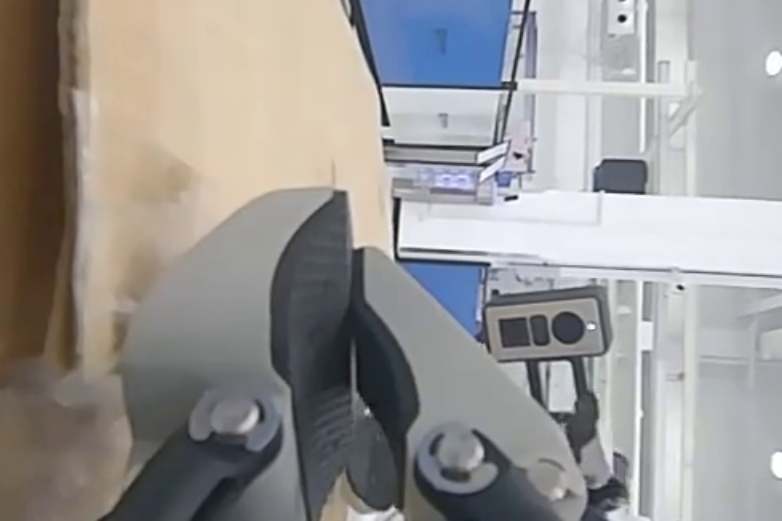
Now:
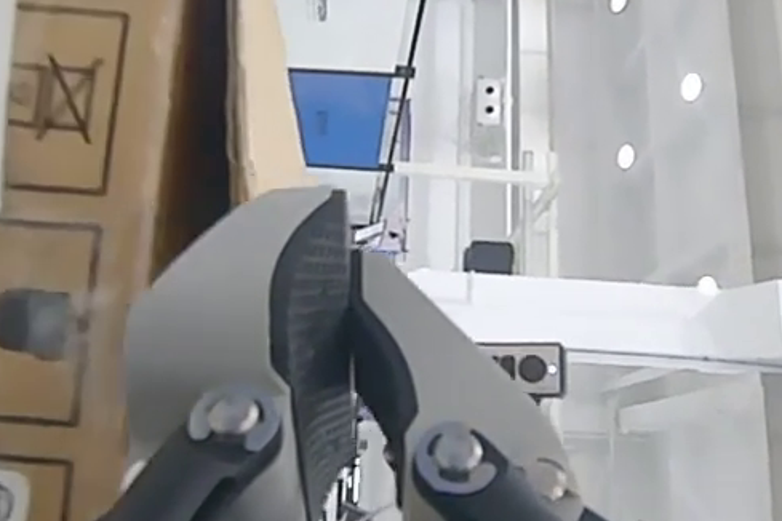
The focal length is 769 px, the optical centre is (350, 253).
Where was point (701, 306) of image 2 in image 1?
out of view
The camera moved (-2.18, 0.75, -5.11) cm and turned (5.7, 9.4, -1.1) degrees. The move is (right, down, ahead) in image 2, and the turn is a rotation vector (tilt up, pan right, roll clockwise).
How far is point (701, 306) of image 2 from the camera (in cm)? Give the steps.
In image 1: out of view, so can't triangulate
Depth by eye ~ 483.7 cm
